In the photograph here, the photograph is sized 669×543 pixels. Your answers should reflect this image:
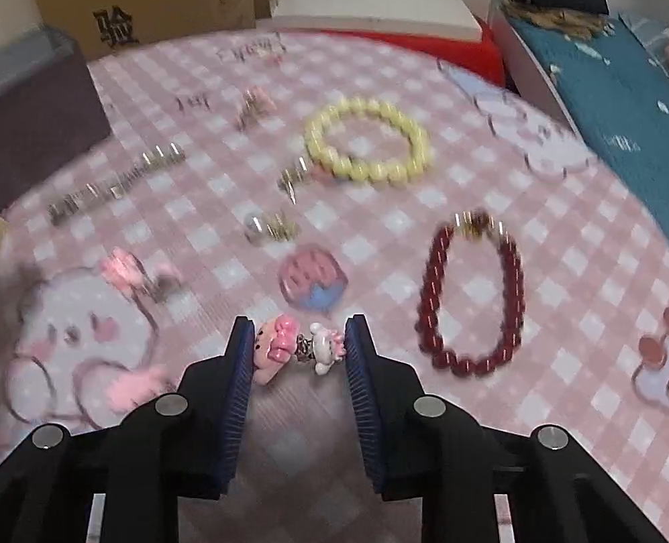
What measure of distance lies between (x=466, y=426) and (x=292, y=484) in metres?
0.071

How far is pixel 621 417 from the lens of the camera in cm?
12.9

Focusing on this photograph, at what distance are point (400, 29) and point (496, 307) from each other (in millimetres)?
1154

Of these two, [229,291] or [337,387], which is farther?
[229,291]

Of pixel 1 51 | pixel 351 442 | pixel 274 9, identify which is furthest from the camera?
pixel 274 9

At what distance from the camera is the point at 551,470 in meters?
0.065

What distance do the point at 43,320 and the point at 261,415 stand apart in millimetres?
107

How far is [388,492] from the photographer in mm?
72

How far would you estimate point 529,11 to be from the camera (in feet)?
3.223

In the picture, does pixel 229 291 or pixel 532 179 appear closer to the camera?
pixel 229 291

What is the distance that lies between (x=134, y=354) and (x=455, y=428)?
4.84 inches

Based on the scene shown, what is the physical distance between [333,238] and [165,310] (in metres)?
0.078

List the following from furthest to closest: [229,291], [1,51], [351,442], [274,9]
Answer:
[274,9] > [1,51] > [229,291] > [351,442]

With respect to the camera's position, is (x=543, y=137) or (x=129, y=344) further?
(x=543, y=137)

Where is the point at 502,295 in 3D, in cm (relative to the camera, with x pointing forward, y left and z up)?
(16.4, -7.0, -1.1)

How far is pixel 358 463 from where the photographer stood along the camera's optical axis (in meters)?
0.127

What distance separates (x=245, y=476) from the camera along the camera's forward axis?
123 mm

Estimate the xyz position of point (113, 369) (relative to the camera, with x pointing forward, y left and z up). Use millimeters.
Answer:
(142, 84, -40)

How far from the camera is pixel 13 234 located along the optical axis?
17.8cm

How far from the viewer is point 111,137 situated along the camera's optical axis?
0.224m

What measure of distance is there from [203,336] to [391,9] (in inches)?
50.52

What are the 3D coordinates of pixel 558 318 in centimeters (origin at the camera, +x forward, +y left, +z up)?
(15.6, -9.4, -2.2)

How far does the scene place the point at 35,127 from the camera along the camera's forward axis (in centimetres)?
17.9
